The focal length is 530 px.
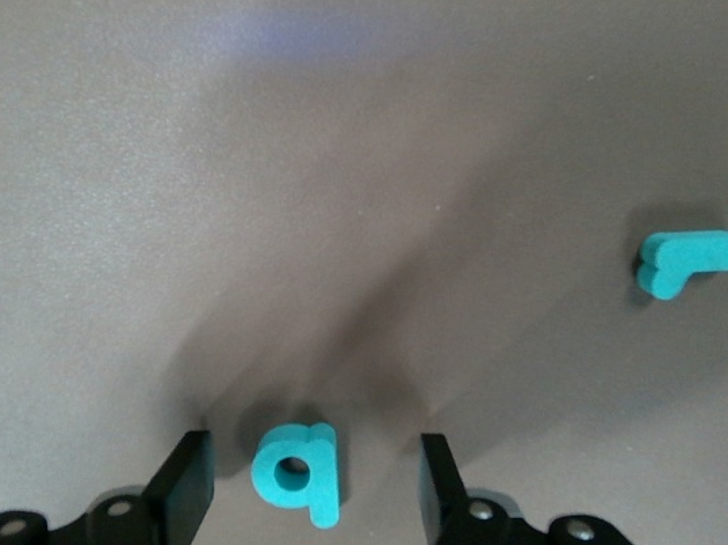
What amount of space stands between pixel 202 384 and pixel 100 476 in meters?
0.046

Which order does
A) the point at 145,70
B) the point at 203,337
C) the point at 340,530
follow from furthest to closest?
the point at 340,530 > the point at 203,337 > the point at 145,70

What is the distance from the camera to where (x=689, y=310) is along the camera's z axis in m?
0.149

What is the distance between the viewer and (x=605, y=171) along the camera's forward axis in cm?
13.6

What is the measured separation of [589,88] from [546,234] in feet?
0.124

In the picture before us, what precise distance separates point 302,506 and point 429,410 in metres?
0.051

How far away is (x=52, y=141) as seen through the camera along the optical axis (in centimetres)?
12.7

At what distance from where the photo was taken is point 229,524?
16.4 centimetres

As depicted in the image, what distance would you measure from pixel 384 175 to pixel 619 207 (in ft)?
0.206

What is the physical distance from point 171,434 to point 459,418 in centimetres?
8.5

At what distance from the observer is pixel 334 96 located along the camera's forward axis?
127 millimetres

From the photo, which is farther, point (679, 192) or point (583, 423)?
point (583, 423)

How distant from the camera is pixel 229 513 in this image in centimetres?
16.3

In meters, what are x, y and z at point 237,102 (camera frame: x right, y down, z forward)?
(-0.031, -0.042, 0.126)

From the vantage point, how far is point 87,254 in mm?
136

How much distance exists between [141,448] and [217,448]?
0.023 meters

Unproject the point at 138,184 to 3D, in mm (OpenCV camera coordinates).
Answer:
(-57, -22, 131)

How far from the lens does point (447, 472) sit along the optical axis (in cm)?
13.1

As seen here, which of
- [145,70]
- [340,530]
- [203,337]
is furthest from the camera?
[340,530]

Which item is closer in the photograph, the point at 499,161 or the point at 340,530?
the point at 499,161

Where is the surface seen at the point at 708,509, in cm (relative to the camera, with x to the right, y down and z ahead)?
(11.1, 7.6, 17.1)

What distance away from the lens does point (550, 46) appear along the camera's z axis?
126 mm

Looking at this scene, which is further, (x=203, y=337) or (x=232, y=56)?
(x=203, y=337)
